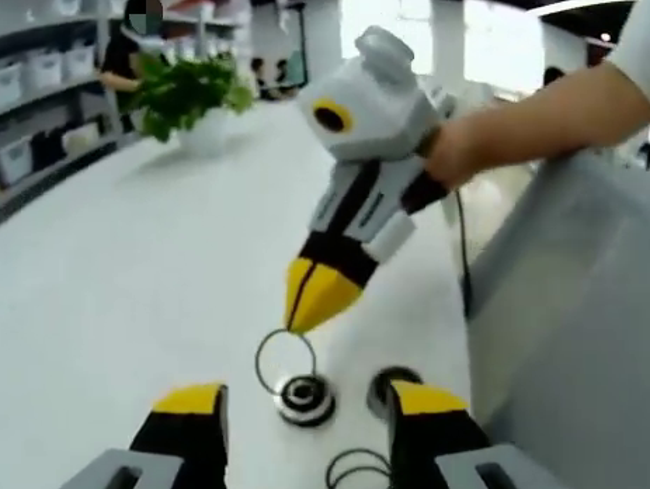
Can you see whether the spot at pixel column 323, row 137 or the spot at pixel column 209, row 41 is farther from the camera?
The spot at pixel column 209, row 41.
Can you see whether the spot at pixel column 346, row 38 or the spot at pixel column 525, row 236 is farther from the camera?
The spot at pixel column 346, row 38.
Can you see whether the spot at pixel column 427, row 17 or the metal wheel at column 305, row 396 is farther from the camera?
The spot at pixel column 427, row 17.
Can you see whether the spot at pixel column 146, row 180 or the spot at pixel column 136, row 291 is farther from the camera?
The spot at pixel column 146, row 180.
dist the spot at pixel column 525, row 236 to the metal wheel at column 305, row 396 in mm?
Around 247 mm.
What is the true 3D distance from the spot at pixel column 323, row 137 to the spot at pixel column 146, row 180 in mm?
Around 625 mm.
